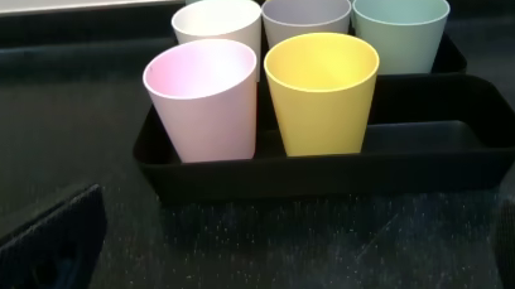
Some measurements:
<question>Which piece, right or left, would the yellow cup at 321,94 land in if the picture were sliced top to bottom at a point between the yellow cup at 321,94 and the pink cup at 201,100?</question>
<answer>right</answer>
<question>If you extend the line from the yellow cup at 321,94 through the pink cup at 201,100 beyond the pink cup at 201,100, does it keep heading left or right horizontally?</question>
<answer>left</answer>
